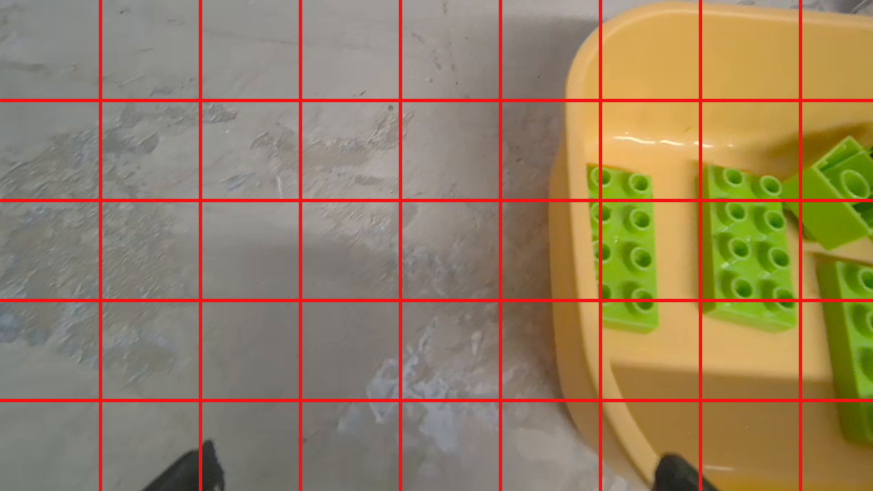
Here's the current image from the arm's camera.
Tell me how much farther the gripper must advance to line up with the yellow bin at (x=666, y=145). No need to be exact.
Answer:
141 millimetres
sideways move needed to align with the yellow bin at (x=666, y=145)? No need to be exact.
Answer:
Right 103 millimetres
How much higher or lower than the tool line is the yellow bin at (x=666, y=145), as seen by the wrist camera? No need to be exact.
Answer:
Up 21 millimetres
